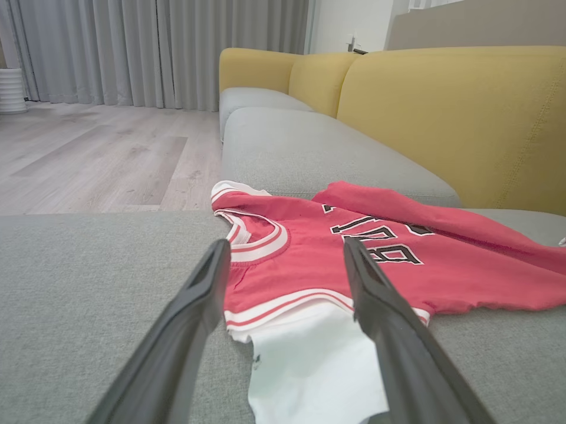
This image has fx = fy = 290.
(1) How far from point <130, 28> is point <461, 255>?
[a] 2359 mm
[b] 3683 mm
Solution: b
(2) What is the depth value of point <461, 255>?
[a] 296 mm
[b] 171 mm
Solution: a
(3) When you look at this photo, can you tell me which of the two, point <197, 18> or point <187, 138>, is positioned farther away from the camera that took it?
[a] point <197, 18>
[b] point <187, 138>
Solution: a
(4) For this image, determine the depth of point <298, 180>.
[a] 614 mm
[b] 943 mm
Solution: a
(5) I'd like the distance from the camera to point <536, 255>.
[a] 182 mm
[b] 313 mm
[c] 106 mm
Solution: b
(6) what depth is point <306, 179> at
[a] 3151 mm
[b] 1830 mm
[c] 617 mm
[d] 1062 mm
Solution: c
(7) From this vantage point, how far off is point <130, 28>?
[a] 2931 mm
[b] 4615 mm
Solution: a
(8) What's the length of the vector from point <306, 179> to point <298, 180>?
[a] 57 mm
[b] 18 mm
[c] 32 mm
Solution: b
